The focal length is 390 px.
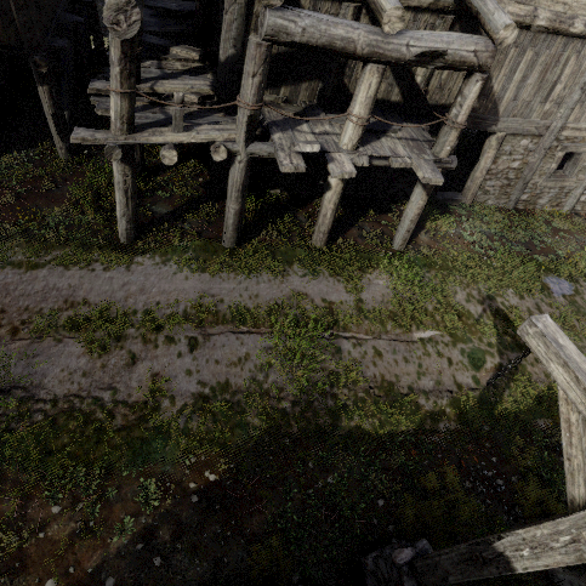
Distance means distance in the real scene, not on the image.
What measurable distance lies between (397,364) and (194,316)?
169 inches

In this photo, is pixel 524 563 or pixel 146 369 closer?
pixel 524 563

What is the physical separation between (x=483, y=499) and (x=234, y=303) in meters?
5.84

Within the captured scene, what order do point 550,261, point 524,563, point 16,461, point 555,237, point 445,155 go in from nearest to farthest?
point 524,563
point 16,461
point 445,155
point 550,261
point 555,237

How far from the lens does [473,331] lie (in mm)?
9197

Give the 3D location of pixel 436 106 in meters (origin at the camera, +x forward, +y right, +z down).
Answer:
(10.45, 3.85, -5.04)

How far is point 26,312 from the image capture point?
7251mm

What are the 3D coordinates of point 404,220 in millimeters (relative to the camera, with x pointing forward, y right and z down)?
(10238, 2926, -1921)

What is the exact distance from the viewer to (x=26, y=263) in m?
7.91

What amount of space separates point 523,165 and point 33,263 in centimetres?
1393

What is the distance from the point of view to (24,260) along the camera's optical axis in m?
8.02

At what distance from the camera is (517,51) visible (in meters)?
9.91

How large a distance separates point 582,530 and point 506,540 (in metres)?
0.82

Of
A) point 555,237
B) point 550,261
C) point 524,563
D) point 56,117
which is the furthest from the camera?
point 555,237

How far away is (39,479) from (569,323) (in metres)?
11.9

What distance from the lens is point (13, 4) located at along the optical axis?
7.96m

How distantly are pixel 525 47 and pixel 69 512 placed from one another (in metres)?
13.8

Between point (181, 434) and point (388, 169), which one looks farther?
point (388, 169)

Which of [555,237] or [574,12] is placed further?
[555,237]

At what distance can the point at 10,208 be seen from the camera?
923 centimetres

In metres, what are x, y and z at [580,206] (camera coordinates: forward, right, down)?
(14.27, 10.47, -3.15)

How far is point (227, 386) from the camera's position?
7035 millimetres

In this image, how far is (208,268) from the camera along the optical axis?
28.4 feet
